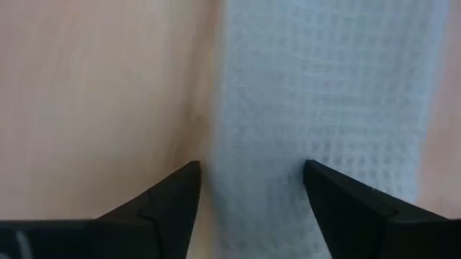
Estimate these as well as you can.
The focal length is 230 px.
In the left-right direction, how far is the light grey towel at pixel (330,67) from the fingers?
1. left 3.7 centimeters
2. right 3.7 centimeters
2.
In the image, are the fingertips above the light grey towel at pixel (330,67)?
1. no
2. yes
1.
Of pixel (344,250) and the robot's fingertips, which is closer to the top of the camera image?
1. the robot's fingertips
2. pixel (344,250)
1.
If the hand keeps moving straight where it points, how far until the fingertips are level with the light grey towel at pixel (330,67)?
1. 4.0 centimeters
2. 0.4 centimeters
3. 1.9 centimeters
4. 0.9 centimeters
3.
